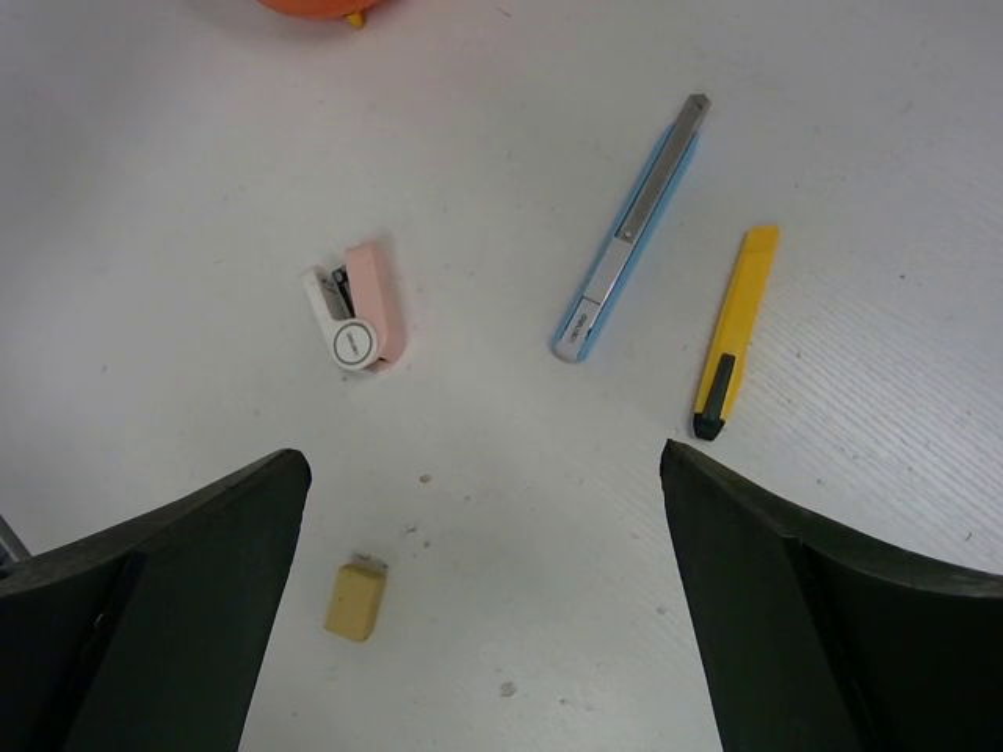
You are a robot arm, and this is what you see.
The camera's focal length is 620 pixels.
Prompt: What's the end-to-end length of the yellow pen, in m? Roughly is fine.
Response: 0.10 metres

